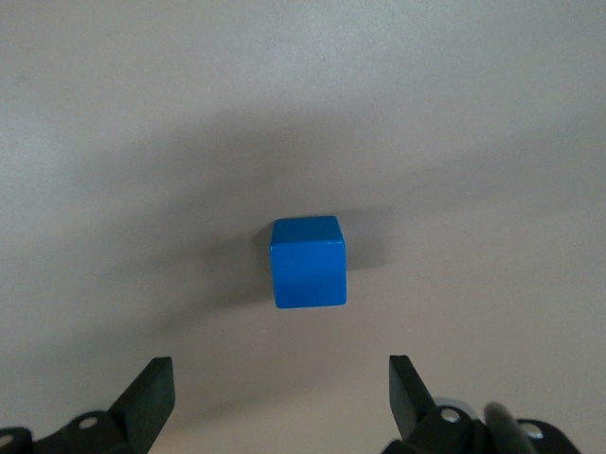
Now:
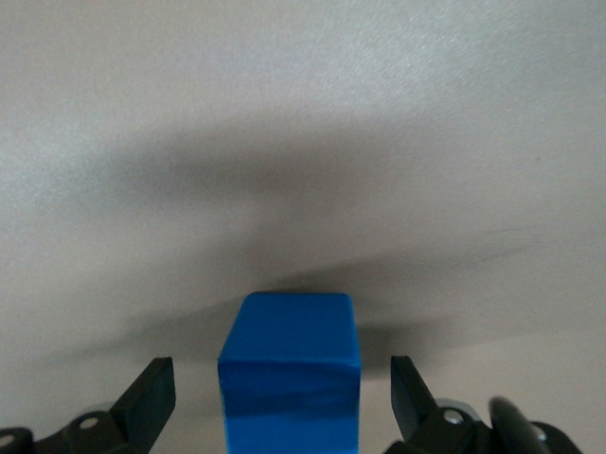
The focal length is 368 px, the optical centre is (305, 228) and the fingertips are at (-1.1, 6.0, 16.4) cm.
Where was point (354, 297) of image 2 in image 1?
[339, 217]
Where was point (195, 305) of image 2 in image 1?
[241, 230]
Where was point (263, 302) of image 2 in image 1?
[285, 224]
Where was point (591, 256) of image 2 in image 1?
[473, 183]
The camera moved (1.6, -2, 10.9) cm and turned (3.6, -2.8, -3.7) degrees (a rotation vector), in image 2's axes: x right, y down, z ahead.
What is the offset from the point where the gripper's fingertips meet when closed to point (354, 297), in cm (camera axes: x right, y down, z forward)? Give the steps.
Same point in image 1: (339, 217)
Lens distortion: small
Without the rotation = (339, 217) rotated by (-3.6, 2.8, 3.7) degrees = (357, 243)
Shift in y = 243 − 297 = -54 px
Pixels from centre = 243 − 228 = 15 px
Depth = (focal length × move down − pixels from centre × move ahead) / shift = (368 × (-2) − 15 × 10.9) / (-54) = (-736 − 163.5) / (-54) = -899.5 / (-54) = 16.7 cm
Right of the camera = (x − centre x) × depth / focal length = (354 − 305) × 16.7 / 368 = 2.2 cm
Down from the camera = (y − centre y) × depth / focal length = (297 − 228) × 16.7 / 368 = 3.1 cm
From the fingertips = (right, down, depth) − fingertips = (2.2, 3.1, 16.7) − (-1.1, 6.0, 16.4) = (3.3, -2.9, 0.3) cm
Is that point where the fingertips would close? no
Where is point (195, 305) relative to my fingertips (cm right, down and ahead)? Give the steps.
Same point in image 1: (241, 230)
Lens distortion: small
Without the rotation = (241, 230) rotated by (-3.6, 2.8, 3.7) degrees = (259, 250)
Shift in x = 259 − 195 = 64 px
Pixels from centre = 259 − 305 = -46 px
Depth = (focal length × move right − pixels from centre × move ahead) / shift = (368 × 1.6 − (-46) × 10.9) / 64 = (588.8 − (-501.4)) / 64 = 1090.2 / 64 = 17.0 cm
Right of the camera = (x − centre x) × depth / focal length = (195 − 305) × 17.0 / 368 = -5.1 cm
Down from the camera = (y − centre y) × depth / focal length = (305 − 228) × 17.0 / 368 = 3.6 cm
From the fingertips = (right, down, depth) − fingertips = (-5.1, 3.6, 17.0) − (-1.1, 6.0, 16.4) = (-4.0, -2.4, 0.6) cm
Is that point where the fingertips would close? no
